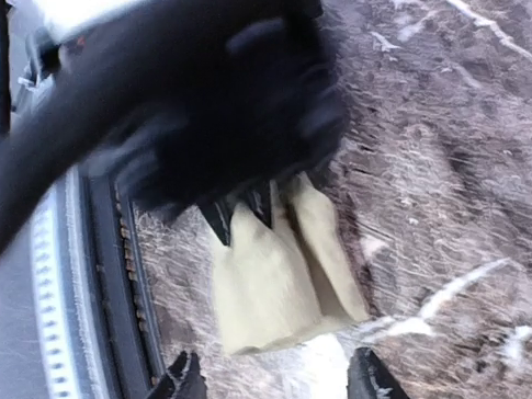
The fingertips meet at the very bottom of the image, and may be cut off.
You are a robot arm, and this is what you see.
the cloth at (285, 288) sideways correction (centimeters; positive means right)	+0.4
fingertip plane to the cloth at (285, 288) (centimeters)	4.7
